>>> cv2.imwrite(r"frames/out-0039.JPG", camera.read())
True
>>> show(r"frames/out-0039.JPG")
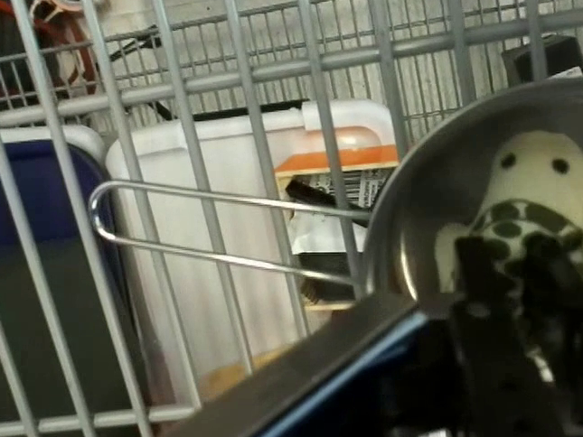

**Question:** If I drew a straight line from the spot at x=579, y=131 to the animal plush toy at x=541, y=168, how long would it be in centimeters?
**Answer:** About 1.5 cm.

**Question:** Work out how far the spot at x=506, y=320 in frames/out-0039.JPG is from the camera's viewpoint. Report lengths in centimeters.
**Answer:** About 11.8 cm.

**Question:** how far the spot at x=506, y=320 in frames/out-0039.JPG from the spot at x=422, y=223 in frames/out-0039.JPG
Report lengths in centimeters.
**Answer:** About 6.9 cm.

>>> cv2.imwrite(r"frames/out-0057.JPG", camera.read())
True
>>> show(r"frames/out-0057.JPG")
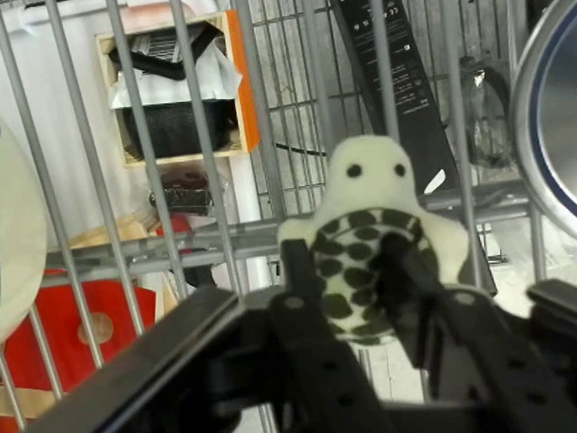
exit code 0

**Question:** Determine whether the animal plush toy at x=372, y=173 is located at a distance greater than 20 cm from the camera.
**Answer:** No.

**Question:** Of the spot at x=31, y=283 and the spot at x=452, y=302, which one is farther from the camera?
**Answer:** The spot at x=31, y=283.

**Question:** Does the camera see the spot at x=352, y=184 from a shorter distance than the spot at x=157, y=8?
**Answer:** Yes.

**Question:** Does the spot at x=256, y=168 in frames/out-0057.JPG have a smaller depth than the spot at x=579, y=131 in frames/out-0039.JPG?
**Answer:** No.

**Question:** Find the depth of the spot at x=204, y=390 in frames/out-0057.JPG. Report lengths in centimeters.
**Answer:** About 10.4 cm.

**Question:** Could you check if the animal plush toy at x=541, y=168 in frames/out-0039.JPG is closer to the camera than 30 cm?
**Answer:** Yes.

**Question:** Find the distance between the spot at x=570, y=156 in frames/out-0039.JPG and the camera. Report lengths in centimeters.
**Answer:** About 16.9 cm.

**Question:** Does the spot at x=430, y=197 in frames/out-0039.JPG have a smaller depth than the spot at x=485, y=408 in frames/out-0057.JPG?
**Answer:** No.

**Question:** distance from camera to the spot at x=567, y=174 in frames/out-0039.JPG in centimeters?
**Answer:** About 16.6 cm.

